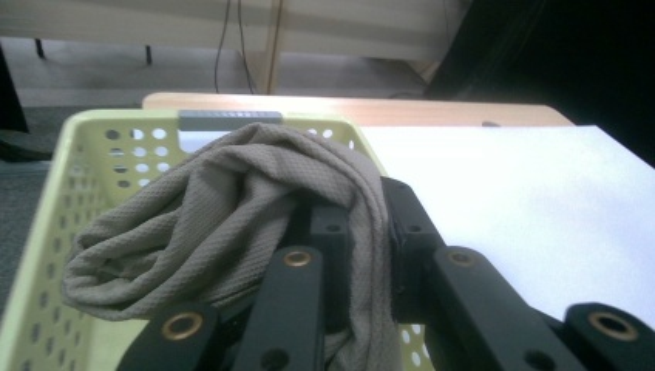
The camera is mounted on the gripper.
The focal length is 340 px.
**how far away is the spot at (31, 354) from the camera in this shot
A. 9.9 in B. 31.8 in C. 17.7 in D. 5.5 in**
D

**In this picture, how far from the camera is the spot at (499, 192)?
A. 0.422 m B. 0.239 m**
A

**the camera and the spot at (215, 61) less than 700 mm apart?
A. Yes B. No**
B

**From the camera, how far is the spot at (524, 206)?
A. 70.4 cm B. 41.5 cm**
B

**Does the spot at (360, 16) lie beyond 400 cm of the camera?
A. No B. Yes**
A

